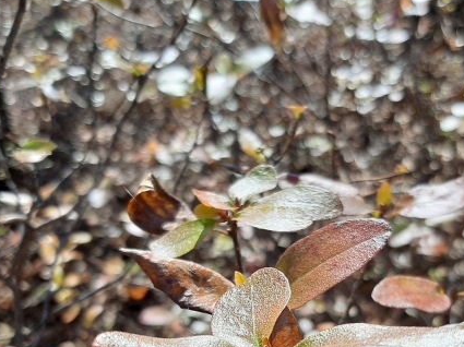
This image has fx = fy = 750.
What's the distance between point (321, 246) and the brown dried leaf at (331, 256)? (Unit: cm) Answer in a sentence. That's roughly 0.4 cm.
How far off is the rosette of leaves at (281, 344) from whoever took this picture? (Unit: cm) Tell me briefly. Estimated at 16.4 cm.
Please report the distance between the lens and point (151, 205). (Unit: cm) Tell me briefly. Around 20.5 cm.
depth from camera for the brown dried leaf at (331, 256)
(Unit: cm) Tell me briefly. Looks like 17.2 cm.
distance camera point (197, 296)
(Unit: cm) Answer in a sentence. The camera is 17.8 cm from point (197, 296).
